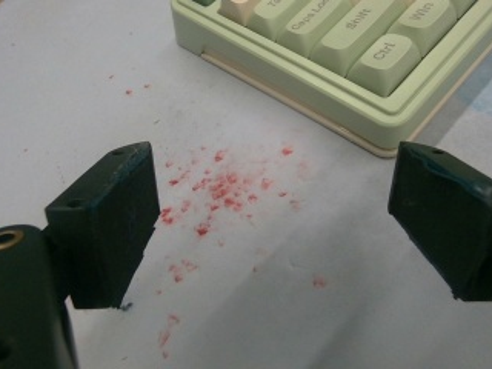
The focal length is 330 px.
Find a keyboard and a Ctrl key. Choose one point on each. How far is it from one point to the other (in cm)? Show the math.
Keyboard: at (363, 62), depth ≈ 12.2 cm
Ctrl key: at (391, 57), depth ≈ 11.9 cm
Gap across the image ≈ 0.9 cm
Depth gap = 12.2 − 11.9 = 0.3 cm
Straight-line distance = √(gap across the image² + depth gap²) = √(0.9² + 0.3²) = 0.9 cm
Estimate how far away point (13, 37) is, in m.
0.271
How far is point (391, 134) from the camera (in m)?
0.122
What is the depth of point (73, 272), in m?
0.074
